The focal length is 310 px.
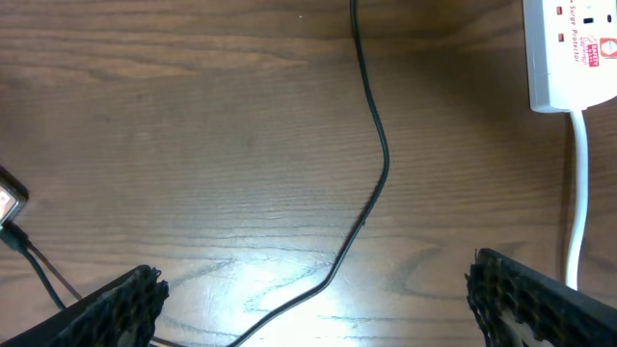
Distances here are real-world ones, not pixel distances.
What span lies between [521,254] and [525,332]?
266mm

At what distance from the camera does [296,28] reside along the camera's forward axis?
0.288 metres

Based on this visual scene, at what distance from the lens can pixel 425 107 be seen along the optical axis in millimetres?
287

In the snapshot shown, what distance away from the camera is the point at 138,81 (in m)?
0.294

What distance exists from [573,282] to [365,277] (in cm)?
18.1

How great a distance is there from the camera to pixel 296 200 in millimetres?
293

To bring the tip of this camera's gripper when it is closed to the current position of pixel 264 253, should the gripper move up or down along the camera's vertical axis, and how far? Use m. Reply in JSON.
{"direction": "down", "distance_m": 0.042}

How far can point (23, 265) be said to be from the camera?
303 mm

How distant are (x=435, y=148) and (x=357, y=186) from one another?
0.080 meters

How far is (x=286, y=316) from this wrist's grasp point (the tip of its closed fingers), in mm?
228

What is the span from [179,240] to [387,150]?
21.3 centimetres

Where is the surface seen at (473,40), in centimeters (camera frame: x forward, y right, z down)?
(28.4, 15.4, -12.1)

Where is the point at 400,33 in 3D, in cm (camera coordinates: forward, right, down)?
(28.6, 8.7, -12.7)

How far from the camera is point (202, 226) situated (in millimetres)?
297

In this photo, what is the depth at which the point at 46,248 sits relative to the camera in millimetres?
302

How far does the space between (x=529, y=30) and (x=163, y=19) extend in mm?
334

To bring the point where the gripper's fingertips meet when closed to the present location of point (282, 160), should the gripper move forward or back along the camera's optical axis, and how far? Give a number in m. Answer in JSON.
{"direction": "forward", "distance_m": 0.198}

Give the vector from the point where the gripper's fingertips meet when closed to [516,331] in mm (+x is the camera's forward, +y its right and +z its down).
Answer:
(-21, 51, 3)

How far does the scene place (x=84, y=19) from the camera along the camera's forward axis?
294mm

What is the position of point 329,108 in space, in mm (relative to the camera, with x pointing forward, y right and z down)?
(290, 22, -59)

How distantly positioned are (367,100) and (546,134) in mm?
166

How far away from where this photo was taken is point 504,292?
0.079 m
